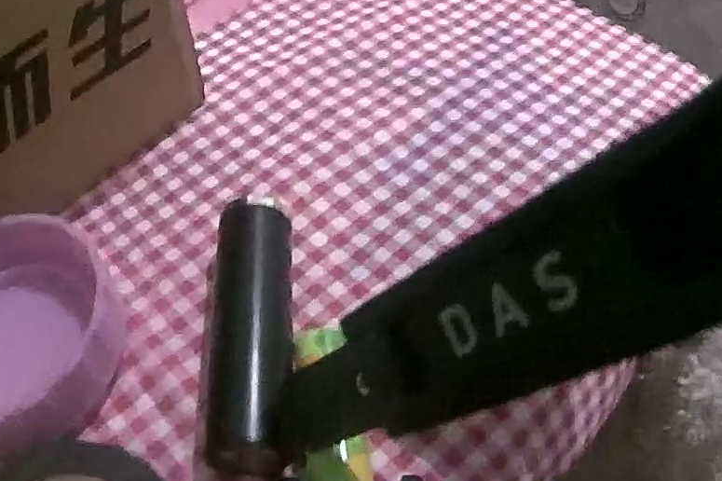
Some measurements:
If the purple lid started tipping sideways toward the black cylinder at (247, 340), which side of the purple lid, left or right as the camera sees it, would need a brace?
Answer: right
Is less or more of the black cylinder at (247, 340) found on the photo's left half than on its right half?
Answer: more
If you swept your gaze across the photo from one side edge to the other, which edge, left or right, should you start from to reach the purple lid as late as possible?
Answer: right
